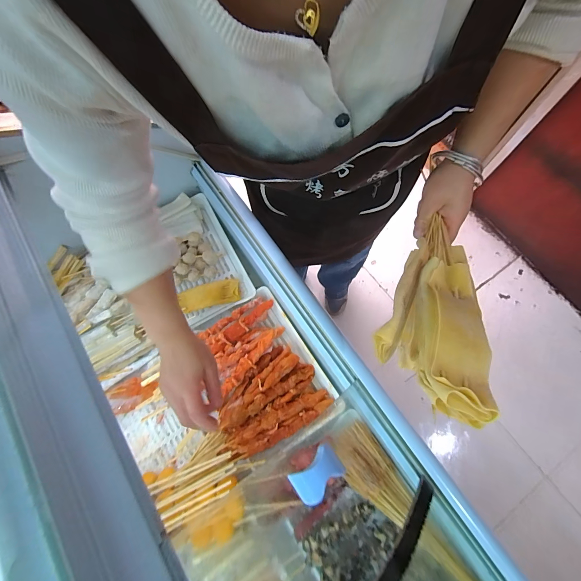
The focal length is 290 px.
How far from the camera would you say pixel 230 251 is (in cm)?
65.9

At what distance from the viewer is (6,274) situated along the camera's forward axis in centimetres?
33.8

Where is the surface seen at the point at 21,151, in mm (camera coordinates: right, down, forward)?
(-418, -216, 452)

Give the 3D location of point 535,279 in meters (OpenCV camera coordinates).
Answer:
(1.017, -0.048, 1.206)

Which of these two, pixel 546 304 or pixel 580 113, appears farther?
pixel 546 304

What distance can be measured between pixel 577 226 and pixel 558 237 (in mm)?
65

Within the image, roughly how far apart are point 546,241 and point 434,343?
48.99 inches

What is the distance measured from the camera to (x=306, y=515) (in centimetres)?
49.5

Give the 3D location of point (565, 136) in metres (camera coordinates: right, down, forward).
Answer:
(0.860, -0.483, 0.911)

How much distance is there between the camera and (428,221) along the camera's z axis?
37.0cm

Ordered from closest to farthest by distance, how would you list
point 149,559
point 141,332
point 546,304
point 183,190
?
point 149,559 < point 141,332 < point 183,190 < point 546,304

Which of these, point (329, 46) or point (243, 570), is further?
point (243, 570)

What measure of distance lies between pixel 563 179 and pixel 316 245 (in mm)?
969

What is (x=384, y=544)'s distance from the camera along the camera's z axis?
1.492ft

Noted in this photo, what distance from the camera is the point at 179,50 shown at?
0.589 ft

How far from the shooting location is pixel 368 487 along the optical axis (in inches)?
18.39

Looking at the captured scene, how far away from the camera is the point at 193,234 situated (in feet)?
2.08

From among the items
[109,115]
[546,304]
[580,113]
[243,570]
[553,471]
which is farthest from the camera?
[546,304]

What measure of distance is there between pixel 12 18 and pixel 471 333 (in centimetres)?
33.5

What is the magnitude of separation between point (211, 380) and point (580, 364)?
1381 mm

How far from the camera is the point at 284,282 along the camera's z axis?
21.59 inches

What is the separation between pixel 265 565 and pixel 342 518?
14.2 cm

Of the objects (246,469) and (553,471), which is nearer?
(246,469)
